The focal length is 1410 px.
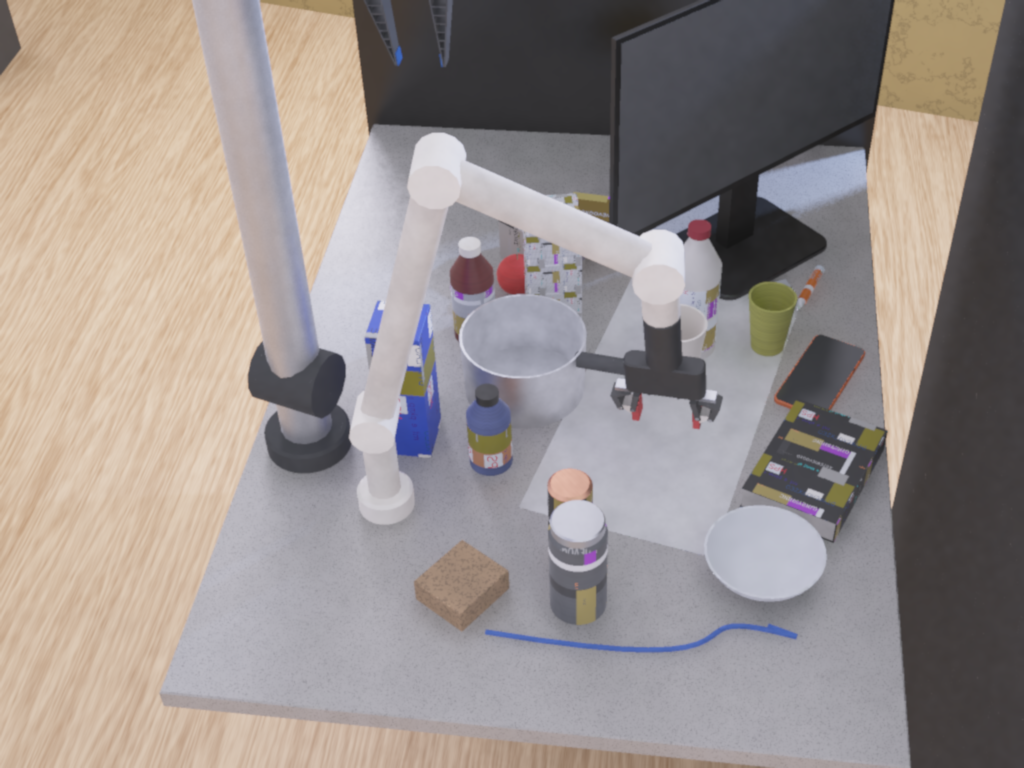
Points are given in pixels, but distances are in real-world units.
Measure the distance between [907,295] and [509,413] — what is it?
2006 mm

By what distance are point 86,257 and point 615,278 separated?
2.082m

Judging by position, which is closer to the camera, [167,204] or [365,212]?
[365,212]

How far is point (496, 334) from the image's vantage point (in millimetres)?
1981

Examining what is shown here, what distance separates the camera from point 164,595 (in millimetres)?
2908

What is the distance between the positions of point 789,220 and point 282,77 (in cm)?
256.6

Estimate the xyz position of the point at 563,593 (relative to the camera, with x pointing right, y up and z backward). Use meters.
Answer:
(0.059, -0.240, -1.616)

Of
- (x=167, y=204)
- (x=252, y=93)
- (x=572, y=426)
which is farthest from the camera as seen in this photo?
(x=167, y=204)

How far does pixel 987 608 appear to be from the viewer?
1990 mm

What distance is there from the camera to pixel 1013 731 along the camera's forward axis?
1.794m

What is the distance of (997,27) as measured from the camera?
386.2 cm

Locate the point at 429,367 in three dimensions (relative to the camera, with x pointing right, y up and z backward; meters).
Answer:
(-0.105, 0.021, -1.800)

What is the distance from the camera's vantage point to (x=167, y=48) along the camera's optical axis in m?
4.535

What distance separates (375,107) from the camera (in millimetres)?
2425

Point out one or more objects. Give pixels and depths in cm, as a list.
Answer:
- bottle (470,282): 194.0 cm
- bowl (765,553): 171.9 cm

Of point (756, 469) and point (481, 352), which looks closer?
point (756, 469)

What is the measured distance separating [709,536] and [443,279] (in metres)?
0.648

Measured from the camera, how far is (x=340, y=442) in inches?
72.54
